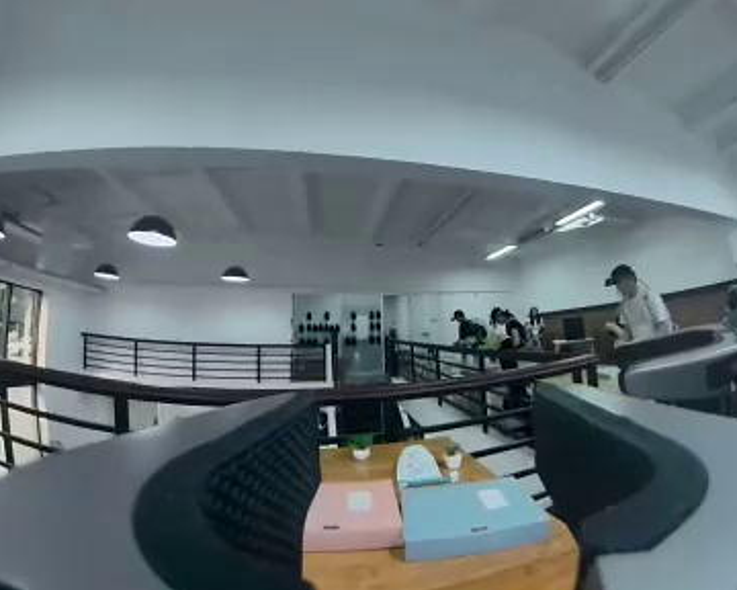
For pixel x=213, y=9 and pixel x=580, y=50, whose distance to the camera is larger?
Looks like pixel x=580, y=50.
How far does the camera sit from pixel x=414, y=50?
That's 5.4 ft.
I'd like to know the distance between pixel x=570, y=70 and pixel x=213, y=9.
About 9.4 ft apart.
